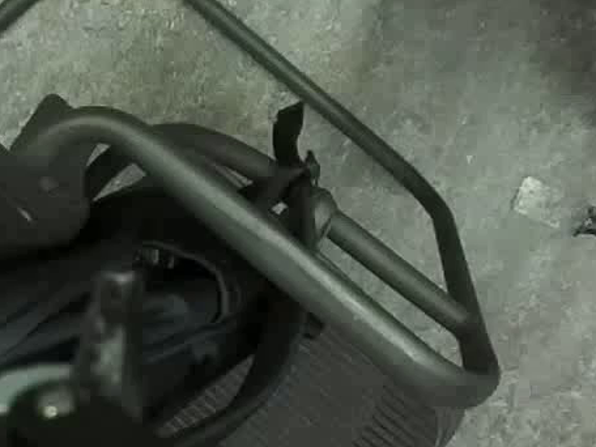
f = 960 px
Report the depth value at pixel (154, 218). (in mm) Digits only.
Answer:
683
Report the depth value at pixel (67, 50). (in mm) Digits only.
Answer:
1240
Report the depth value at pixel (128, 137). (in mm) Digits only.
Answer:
580
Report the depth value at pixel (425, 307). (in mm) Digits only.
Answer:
851
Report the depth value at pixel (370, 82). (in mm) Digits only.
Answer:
1281
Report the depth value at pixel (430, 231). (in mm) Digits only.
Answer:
1352
